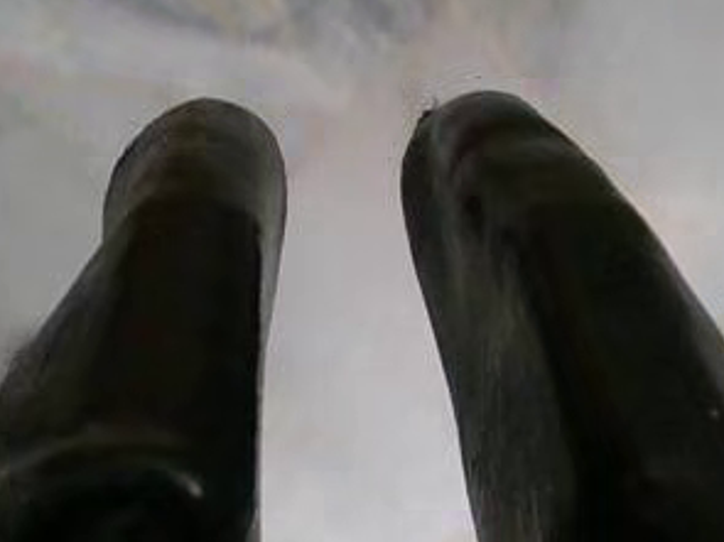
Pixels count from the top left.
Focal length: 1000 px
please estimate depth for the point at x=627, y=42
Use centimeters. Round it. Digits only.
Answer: 69
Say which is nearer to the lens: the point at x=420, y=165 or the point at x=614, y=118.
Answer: point at x=420, y=165
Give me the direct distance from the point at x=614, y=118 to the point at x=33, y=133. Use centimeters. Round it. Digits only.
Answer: 39
